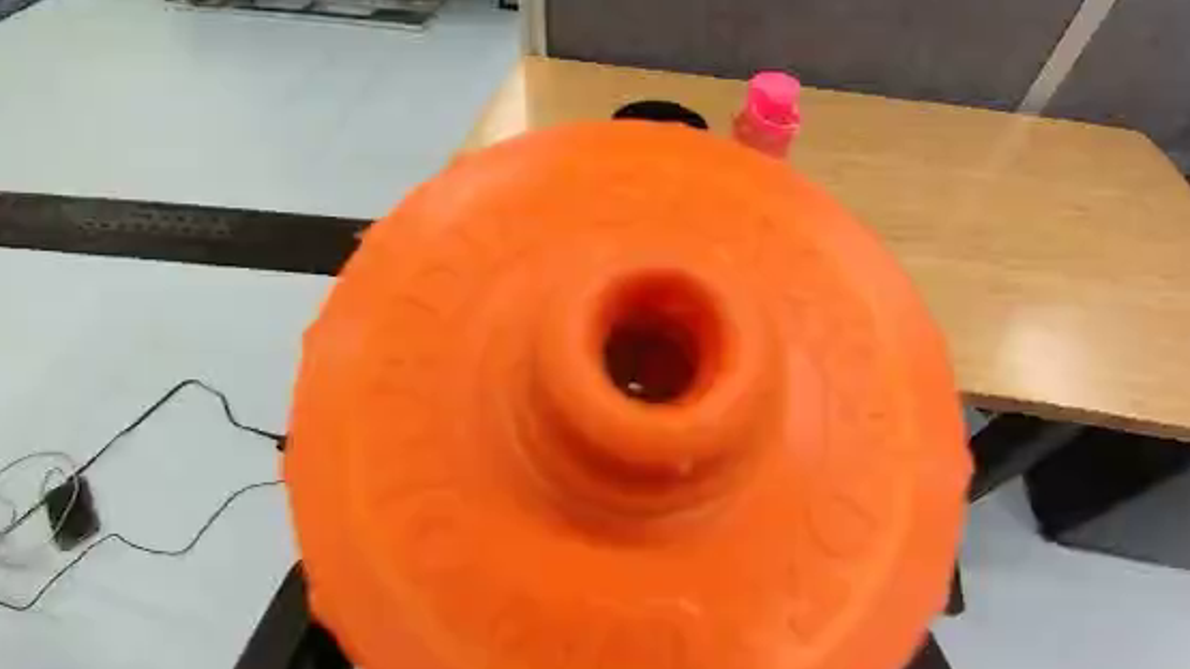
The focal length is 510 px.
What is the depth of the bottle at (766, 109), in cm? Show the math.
Real size ~ 5.9 cm
Opposite edges: (744, 101), (798, 122)
Apparent size = sqrt((798 - 744)**2 + (122 - 101)**2) = 58 px
Depth = focal length * real size / apparent size = 510 * 5.9 / 58 = 51.9 cm
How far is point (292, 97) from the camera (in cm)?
226.0
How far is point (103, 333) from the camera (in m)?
1.435
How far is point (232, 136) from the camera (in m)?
2.064
